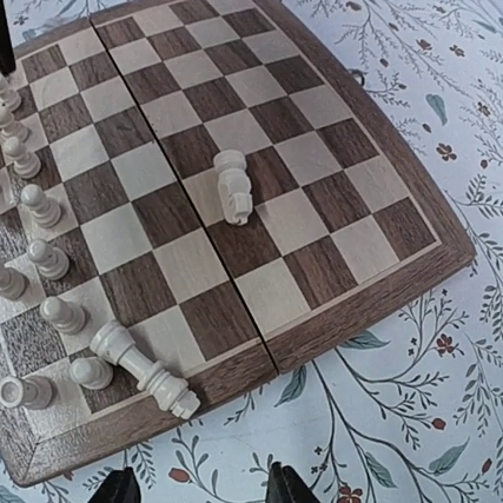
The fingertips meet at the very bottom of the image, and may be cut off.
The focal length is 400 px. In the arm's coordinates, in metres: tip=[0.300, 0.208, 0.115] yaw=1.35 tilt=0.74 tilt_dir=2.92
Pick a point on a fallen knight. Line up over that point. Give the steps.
Fallen knight: at (231, 186)
Where the gripper would land: (201, 442)
Offset right in the image ~ 0.018 m
Offset up in the image ~ 0.122 m
Image right, in the arm's axes = (cos(yaw), sin(yaw)) = (cos(1.35), sin(1.35)) = (0.219, 0.976)
Image up, in the arm's axes = (-sin(yaw), cos(yaw)) = (-0.976, 0.219)
Move = offset right * image right + offset up * image up = 0.018 * (0.219, 0.976) + 0.122 * (-0.976, 0.219) = (-0.115, 0.044) m
Goal = tip + move = (0.300, 0.208) + (-0.115, 0.044) = (0.185, 0.252) m
Length of the move = sqrt((-0.115)**2 + 0.044**2) = 0.123 m
Lined up already (within 0.02 m)? 0.123 >= 0.02, so no
